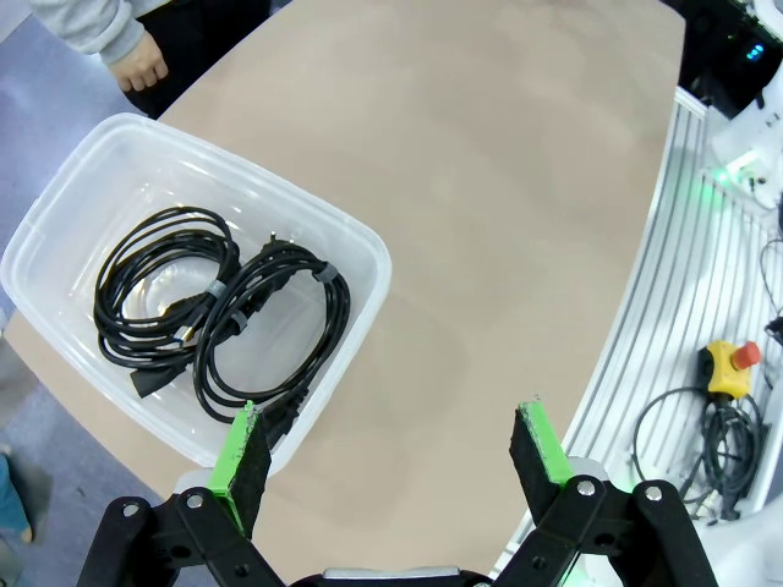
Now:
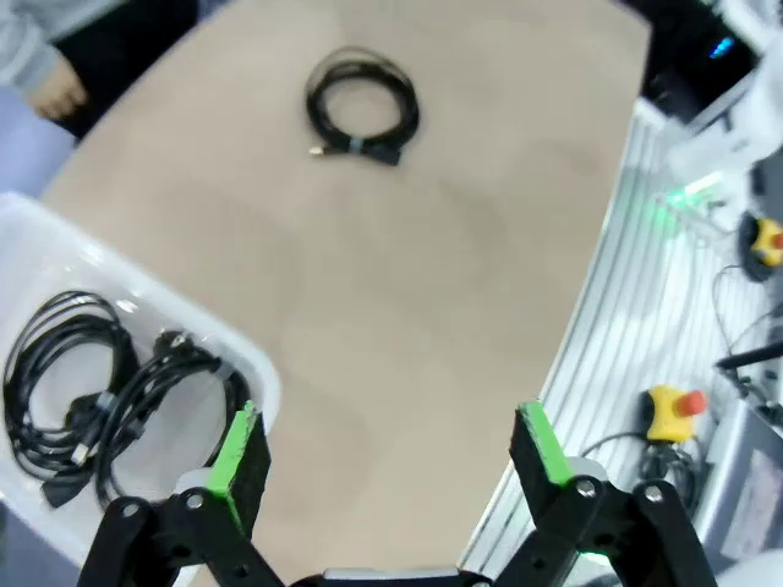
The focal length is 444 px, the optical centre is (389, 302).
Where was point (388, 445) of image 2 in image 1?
[477, 358]
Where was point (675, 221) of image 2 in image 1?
[722, 198]
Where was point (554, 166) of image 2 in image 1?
[611, 128]
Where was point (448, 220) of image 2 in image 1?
[523, 166]
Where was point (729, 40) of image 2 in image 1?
[761, 46]
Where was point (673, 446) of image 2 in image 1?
[732, 404]
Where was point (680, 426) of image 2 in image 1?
[739, 378]
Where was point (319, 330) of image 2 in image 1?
[413, 251]
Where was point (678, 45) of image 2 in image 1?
[714, 48]
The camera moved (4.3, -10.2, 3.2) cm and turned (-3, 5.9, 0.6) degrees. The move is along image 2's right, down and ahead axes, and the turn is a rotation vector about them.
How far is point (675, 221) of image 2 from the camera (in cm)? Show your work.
Same point in image 1: (722, 198)
Lens distortion: too large to triangulate
Estimated depth: about 72.9 cm
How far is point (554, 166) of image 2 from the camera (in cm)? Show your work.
Same point in image 1: (611, 128)
Lens distortion: too large to triangulate
Estimated depth: about 51.5 cm
